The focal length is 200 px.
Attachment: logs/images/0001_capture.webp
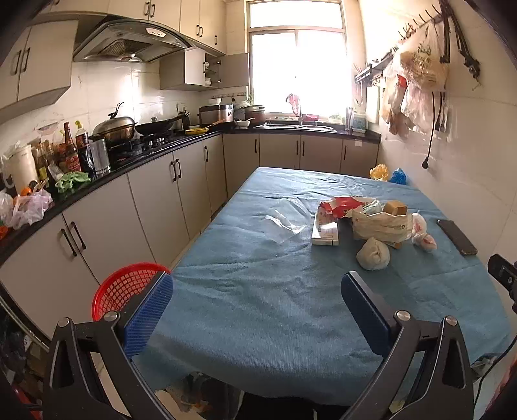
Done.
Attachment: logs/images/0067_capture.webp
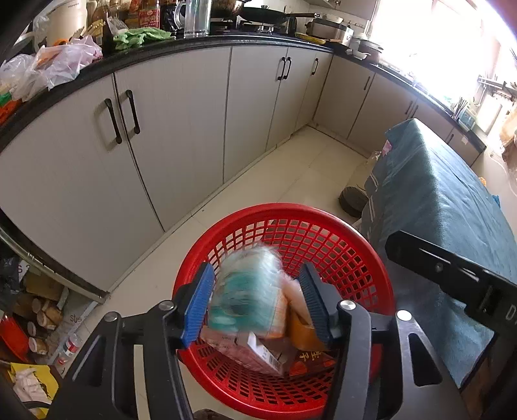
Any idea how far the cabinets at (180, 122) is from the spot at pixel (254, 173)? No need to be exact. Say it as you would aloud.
twenty-six inches
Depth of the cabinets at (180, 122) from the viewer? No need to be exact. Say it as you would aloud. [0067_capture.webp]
twenty-one inches
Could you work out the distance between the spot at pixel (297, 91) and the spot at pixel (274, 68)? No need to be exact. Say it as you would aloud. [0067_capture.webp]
fifteen inches
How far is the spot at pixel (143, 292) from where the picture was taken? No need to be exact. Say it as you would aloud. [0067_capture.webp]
twenty-seven inches
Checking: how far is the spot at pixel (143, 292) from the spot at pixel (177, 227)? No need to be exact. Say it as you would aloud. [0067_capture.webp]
thirteen inches
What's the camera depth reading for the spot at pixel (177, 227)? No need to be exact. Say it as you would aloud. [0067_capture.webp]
thirty-four inches
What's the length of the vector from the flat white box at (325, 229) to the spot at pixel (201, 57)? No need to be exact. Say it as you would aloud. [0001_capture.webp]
eighty inches
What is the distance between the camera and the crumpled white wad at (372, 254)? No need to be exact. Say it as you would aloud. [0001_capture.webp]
eleven inches
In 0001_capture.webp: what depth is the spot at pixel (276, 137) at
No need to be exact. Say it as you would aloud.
sixty-four inches
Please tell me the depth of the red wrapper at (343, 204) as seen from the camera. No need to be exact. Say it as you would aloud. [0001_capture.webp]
fourteen inches
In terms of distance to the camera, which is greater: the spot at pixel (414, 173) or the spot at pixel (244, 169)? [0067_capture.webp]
the spot at pixel (244, 169)
